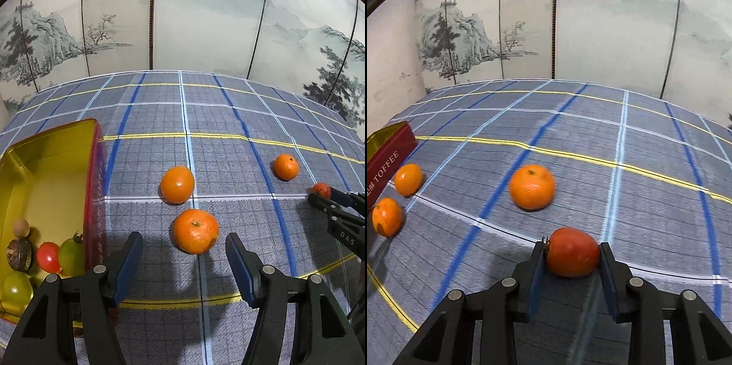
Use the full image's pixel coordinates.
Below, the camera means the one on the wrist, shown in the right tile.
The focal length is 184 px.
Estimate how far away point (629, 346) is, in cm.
8.5
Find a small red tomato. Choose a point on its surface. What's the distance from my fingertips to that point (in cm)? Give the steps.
Where the fingertips would meet: at (572, 251), depth ≈ 12.9 cm
Small red tomato: at (572, 252), depth ≈ 10.0 cm
Forward = object depth - fingertip depth = 10.0 - 12.9 = -2.9 cm
Right of the fingertips ≈ -0.1 cm
Down from the fingertips ≈ -0.7 cm
Distance = √(forward² + right² + down²) = √((-2.9)² + (-0.1)² + (-0.7)²) = 3.0 cm
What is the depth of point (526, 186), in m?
0.135
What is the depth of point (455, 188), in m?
0.164
